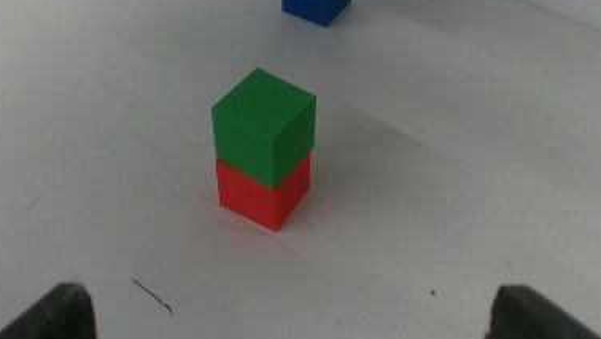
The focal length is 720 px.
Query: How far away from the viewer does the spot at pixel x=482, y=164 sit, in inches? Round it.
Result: 23 inches
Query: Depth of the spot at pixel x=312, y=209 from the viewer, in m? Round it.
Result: 0.53 meters
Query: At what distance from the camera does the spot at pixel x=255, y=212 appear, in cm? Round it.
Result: 52 centimeters
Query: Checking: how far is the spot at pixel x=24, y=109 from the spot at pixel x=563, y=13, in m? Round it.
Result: 0.51 meters
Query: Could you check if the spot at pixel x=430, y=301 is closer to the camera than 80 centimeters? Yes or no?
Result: Yes
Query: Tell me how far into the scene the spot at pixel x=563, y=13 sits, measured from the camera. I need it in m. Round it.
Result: 0.71 meters
